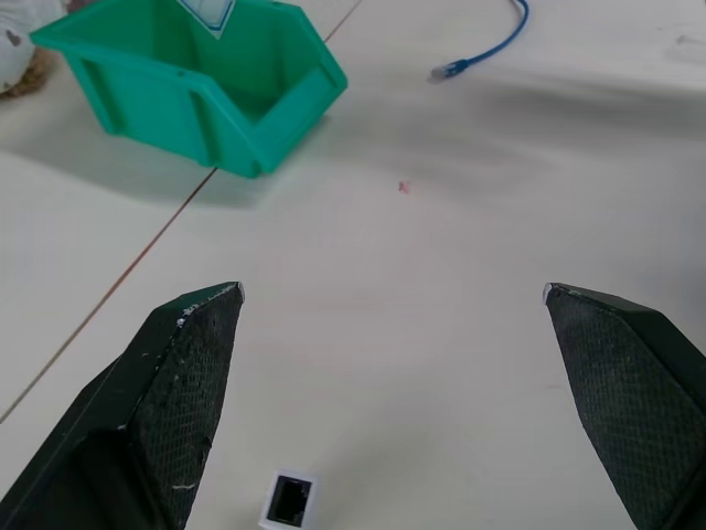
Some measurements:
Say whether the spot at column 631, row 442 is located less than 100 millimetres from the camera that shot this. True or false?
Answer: True
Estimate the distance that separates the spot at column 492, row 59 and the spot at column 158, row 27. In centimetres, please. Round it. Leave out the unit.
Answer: 29
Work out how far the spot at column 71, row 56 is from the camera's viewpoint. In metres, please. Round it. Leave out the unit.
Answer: 0.28
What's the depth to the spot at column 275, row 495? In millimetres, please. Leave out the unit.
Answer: 145
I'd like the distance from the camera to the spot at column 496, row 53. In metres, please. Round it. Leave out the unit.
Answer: 0.41
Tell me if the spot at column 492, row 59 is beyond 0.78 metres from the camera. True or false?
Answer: False
